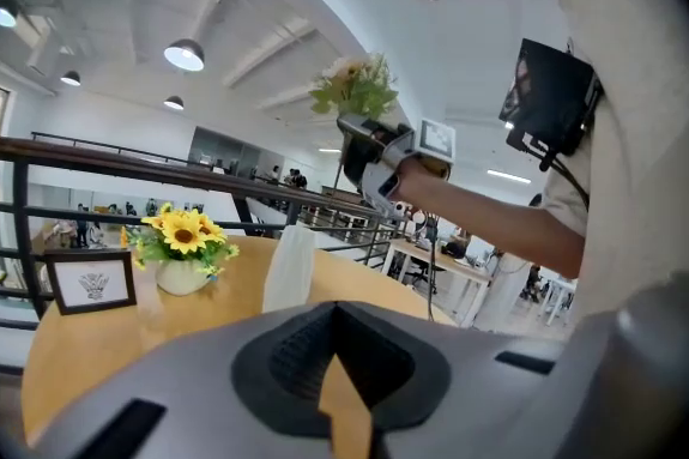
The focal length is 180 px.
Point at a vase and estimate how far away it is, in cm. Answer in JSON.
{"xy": [290, 267], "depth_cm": 25.0}
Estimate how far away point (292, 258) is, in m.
0.250
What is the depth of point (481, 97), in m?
2.315
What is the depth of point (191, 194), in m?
4.252
